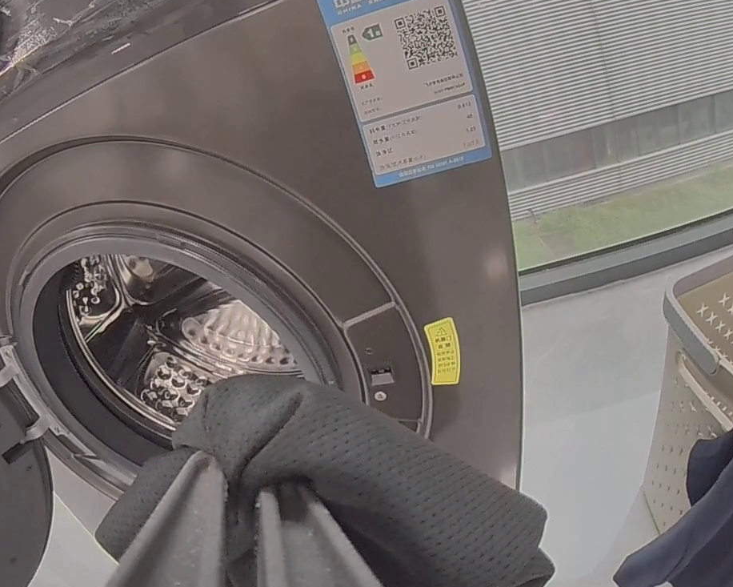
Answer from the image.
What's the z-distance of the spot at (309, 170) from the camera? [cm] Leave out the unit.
22.8
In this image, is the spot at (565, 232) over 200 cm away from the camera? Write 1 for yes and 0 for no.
0
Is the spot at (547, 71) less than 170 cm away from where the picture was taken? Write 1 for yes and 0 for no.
1
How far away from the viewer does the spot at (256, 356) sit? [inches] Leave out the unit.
26.1
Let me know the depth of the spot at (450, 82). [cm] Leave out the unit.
20.5
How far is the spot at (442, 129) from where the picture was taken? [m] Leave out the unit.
0.217
